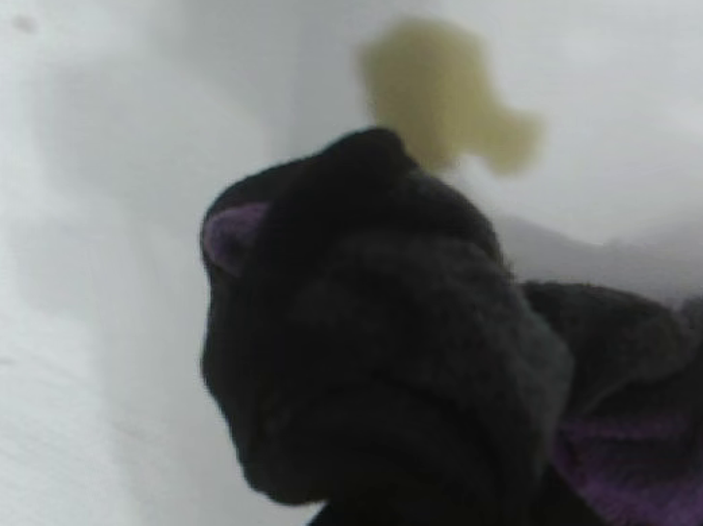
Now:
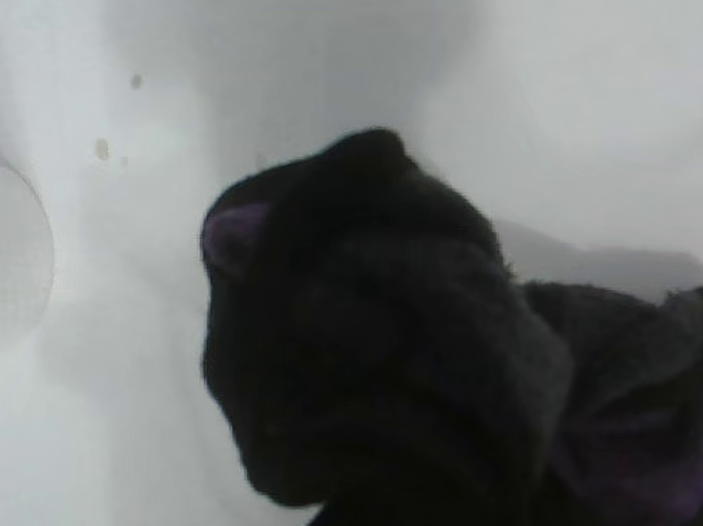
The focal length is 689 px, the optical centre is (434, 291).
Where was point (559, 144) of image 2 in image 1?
out of view
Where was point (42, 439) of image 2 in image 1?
out of view
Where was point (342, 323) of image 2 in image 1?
moved
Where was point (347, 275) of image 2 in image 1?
moved
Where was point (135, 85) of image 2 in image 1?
out of view
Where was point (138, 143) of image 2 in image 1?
out of view
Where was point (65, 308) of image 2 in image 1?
out of view
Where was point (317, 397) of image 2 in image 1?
moved
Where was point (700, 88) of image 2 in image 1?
out of view
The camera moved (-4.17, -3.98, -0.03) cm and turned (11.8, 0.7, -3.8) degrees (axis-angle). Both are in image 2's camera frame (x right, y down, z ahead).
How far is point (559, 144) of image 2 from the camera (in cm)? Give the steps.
Match in image 1: out of view, so can't triangulate
Depth ≈ 14.8 cm
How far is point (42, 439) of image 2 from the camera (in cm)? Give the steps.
Match in image 1: out of view, so can't triangulate
Depth ≈ 19.3 cm
